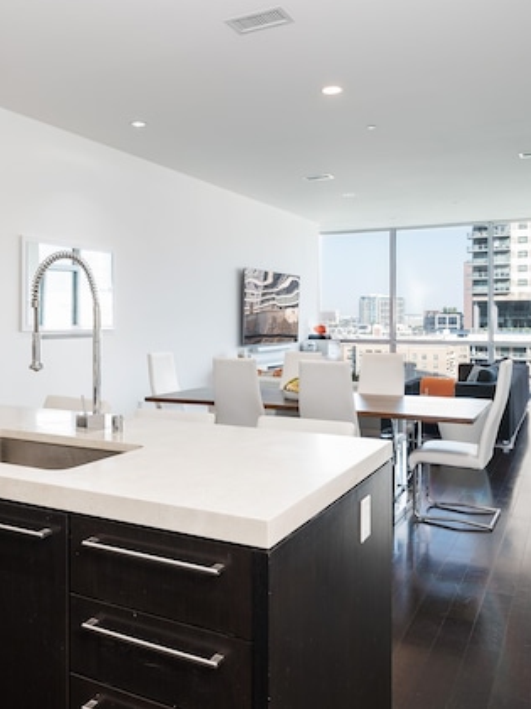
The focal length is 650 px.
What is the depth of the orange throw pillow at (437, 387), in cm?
622.3
